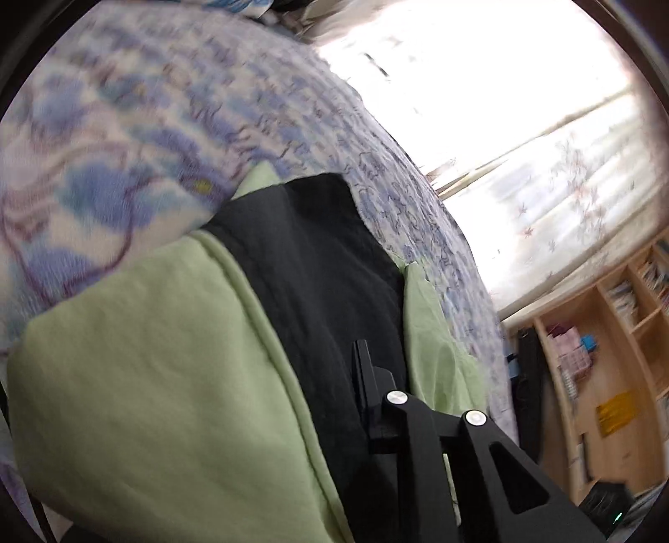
Question: Could you estimate how far the point at 352,204 is from the camera in m?
Answer: 0.236 m

Question: depth of the point at 350,222
Use m.
Answer: 0.230 m

Question: Could you check if the point at 245,173 is closer to the camera than 0.3 m? Write 1 for yes and 0 for no.
Answer: 1

Question: please estimate depth for the point at 438,118
Use m.
Answer: 0.947 m

